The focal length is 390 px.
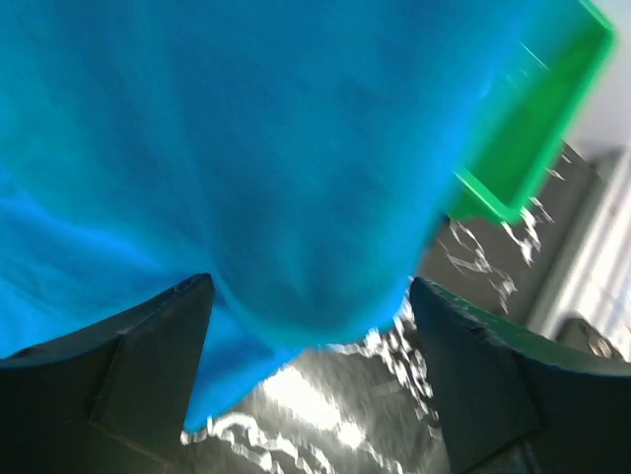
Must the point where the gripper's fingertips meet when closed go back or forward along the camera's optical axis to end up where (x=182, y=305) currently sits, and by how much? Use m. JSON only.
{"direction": "back", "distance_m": 0.029}

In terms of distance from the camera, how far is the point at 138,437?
0.09m

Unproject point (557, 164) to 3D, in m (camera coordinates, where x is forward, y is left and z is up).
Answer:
(0.382, -0.242, 0.076)

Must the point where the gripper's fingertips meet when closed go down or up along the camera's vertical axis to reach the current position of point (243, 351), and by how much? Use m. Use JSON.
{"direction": "down", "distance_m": 0.051}

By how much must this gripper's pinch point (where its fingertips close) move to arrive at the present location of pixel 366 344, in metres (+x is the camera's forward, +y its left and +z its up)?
(0.135, -0.038, -0.057)

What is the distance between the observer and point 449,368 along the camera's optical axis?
0.11 m

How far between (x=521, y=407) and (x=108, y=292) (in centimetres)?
23.0

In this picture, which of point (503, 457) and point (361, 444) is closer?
point (503, 457)

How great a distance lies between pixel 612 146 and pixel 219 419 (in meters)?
0.49

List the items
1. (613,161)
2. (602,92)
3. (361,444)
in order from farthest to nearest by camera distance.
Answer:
1. (613,161)
2. (602,92)
3. (361,444)

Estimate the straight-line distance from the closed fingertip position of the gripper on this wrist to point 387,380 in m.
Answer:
0.17

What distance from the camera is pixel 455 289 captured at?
0.32 meters

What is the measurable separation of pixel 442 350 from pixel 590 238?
0.35m

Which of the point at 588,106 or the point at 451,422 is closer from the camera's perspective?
the point at 451,422

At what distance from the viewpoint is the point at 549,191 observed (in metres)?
0.37

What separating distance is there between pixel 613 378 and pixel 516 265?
32.1 centimetres

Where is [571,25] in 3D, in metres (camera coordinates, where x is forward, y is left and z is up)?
(0.357, -0.239, 0.202)

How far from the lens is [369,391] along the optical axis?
0.28 metres

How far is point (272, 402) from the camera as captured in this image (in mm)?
256

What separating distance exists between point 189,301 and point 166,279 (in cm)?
12.0

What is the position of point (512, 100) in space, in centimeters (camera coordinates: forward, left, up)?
(37.9, -19.4, 13.9)

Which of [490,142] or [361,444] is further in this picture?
[490,142]

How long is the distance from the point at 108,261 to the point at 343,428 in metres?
0.19

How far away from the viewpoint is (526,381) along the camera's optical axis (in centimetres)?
7.1

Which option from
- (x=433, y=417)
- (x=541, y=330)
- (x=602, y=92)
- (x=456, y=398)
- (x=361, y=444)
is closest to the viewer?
(x=456, y=398)

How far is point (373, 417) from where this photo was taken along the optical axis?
0.902ft

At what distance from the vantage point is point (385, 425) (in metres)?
0.28
